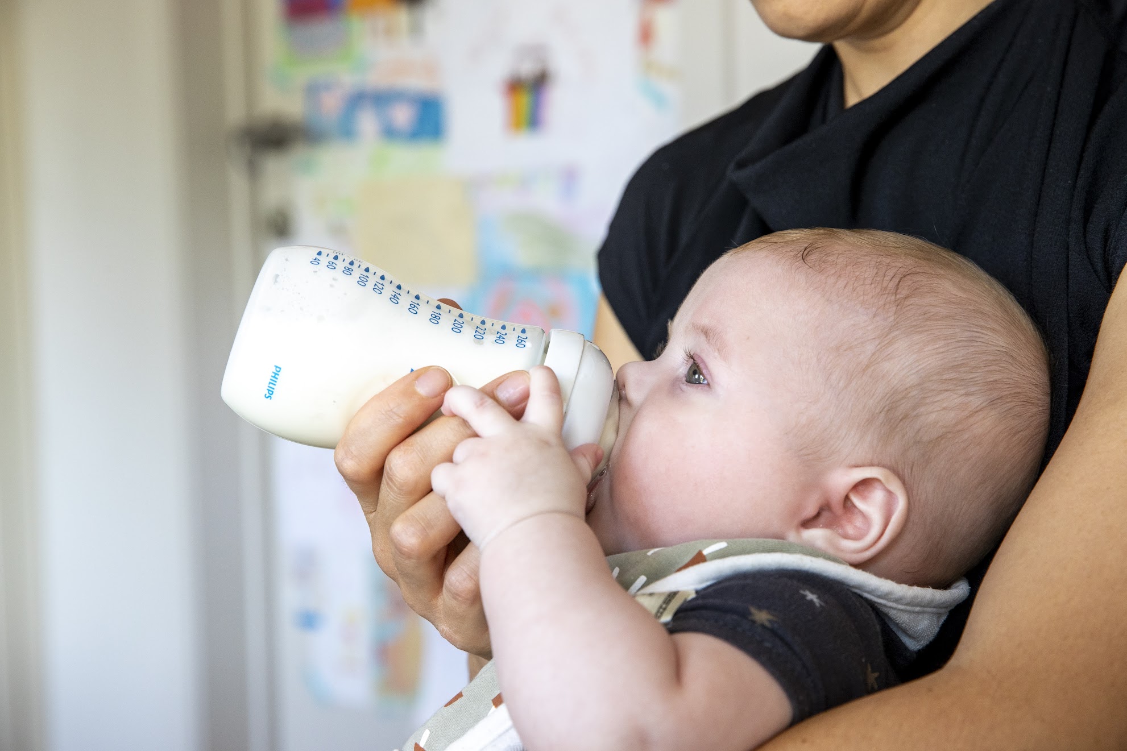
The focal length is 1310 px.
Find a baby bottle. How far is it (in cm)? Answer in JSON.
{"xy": [383, 341], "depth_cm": 46.9}
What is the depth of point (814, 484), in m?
0.478
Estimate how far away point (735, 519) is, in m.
0.479
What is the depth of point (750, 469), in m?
0.477
